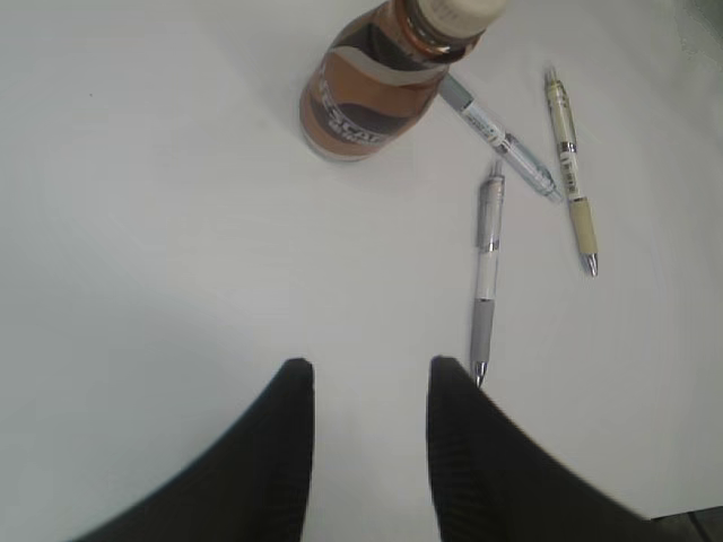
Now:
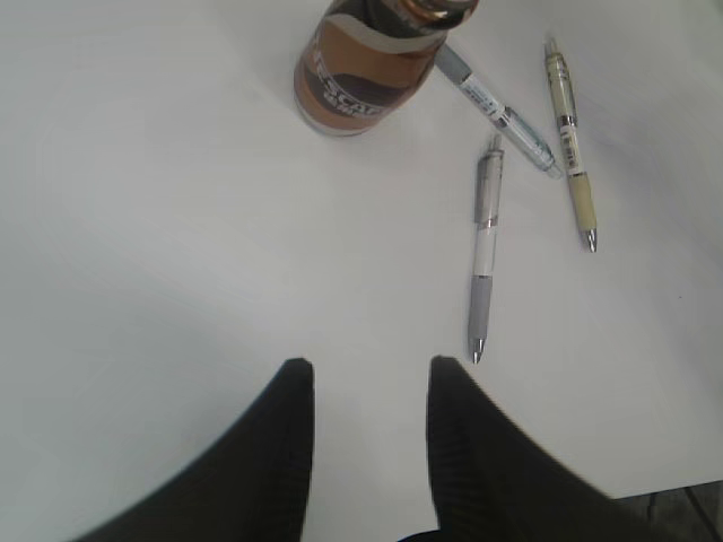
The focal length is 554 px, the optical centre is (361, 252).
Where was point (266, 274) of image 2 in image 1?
[270, 297]
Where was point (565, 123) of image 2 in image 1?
[565, 149]
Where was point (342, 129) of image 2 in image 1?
[347, 155]
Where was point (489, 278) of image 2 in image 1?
[491, 301]
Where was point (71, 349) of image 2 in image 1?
[78, 371]
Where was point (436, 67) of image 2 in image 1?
[439, 95]
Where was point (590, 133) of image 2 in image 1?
[589, 159]
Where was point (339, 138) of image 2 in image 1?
[343, 163]
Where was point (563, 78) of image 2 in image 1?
[562, 105]
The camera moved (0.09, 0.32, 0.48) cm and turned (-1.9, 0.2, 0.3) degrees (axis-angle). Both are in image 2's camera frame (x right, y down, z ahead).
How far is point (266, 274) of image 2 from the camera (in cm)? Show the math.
Same point in image 1: (270, 297)
Lens distortion: small
Without the rotation = (270, 297) rotated by (1.9, -0.2, -0.3) degrees = (268, 279)
Shift in y = 279 - 274 = 5 px, too small to triangulate
Estimated depth: about 31.9 cm
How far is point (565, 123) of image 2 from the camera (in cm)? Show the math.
Same point in image 1: (565, 149)
Lens distortion: small
Without the rotation = (565, 149) rotated by (1.9, -0.2, -0.3) degrees = (564, 129)
Shift in y = 129 - 123 = 6 px, too small to triangulate
Estimated depth: about 39.4 cm
